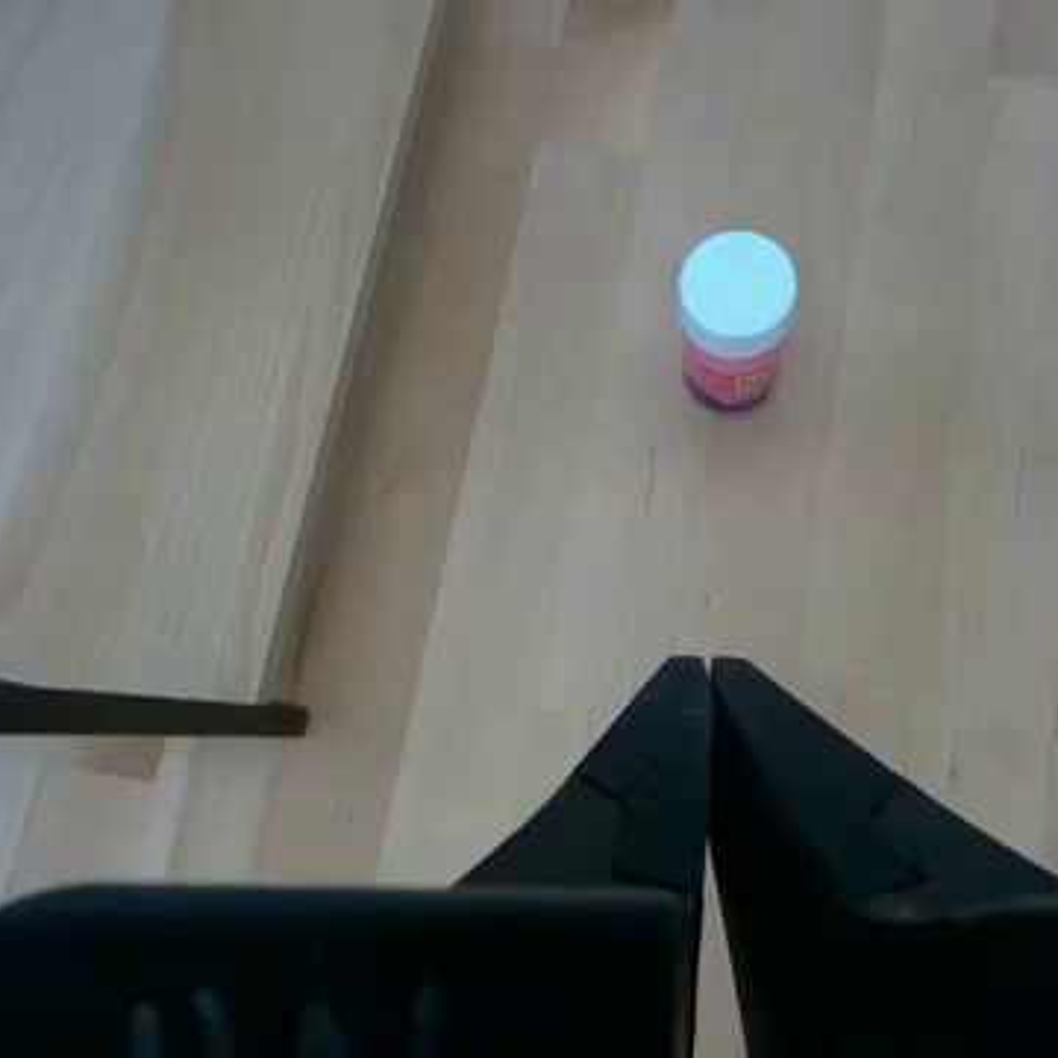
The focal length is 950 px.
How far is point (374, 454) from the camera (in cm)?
39.3
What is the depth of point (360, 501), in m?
0.39
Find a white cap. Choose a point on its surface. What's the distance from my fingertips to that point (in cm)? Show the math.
Where the fingertips would meet: pixel (707, 704), depth ≈ 11.0 cm
White cap: pixel (739, 283), depth ≈ 31.6 cm
Ahead = object depth - fingertip depth = 31.6 - 11.0 = 20.6 cm
Right of the fingertips ≈ 3.0 cm
Down from the fingertips ≈ -10.4 cm
Straight-line distance = √(ahead² + right² + down²) = √(20.6² + 3.0² + (-10.4)²) = 23.3 cm
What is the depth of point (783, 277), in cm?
31.5
